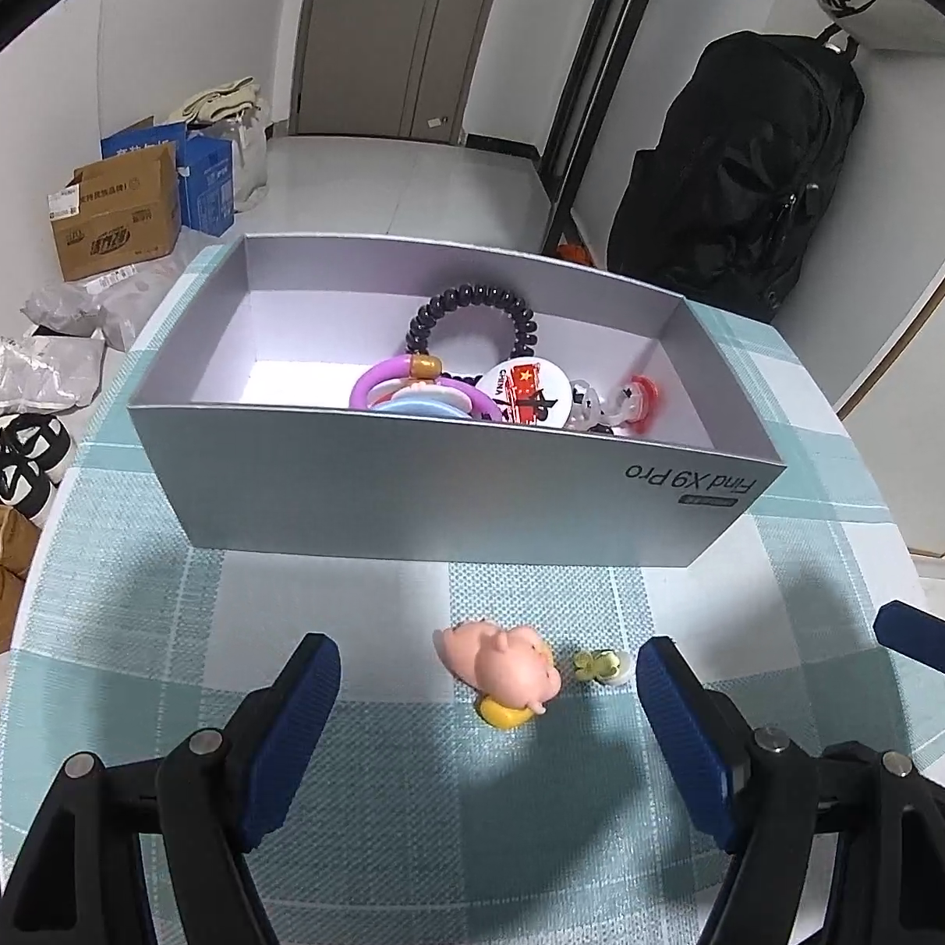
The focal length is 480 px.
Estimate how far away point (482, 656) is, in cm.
12.4
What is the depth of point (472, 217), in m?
1.272
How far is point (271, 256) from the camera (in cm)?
14.6
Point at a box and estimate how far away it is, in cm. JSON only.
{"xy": [259, 461], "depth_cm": 10.6}
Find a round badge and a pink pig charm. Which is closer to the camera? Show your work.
Round badge: pixel (532, 391), depth ≈ 17.7 cm
Pink pig charm: pixel (510, 665), depth ≈ 12.0 cm
Depths: 12.0 < 17.7
Answer: pink pig charm
